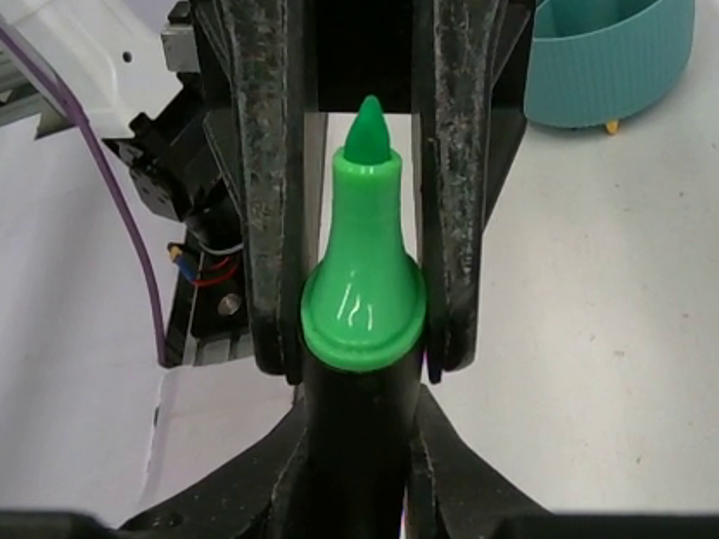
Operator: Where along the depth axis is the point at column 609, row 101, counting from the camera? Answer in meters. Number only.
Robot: 0.465
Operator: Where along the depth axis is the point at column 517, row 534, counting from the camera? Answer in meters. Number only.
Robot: 0.033
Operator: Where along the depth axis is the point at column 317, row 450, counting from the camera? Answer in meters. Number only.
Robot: 0.098
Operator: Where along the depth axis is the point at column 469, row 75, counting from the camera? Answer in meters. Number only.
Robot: 0.092
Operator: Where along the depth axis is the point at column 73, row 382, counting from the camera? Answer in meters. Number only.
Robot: 0.562
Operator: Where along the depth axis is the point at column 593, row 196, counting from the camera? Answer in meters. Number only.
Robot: 0.468
